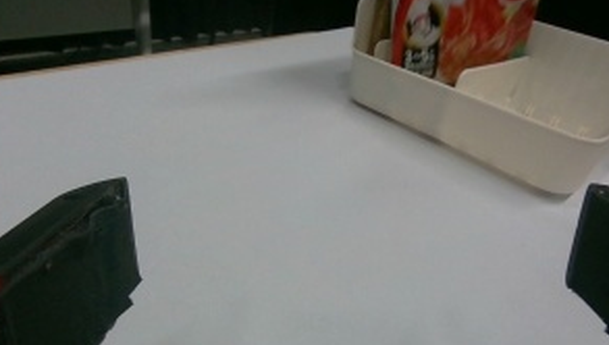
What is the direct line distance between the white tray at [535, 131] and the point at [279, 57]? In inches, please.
Around 11.8 inches
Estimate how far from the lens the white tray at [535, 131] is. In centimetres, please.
Around 31.0 centimetres
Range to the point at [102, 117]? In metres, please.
Around 0.345 metres
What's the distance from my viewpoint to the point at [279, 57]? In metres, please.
Around 0.519 metres
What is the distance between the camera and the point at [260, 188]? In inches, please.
Around 11.5 inches
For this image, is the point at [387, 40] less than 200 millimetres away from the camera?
No
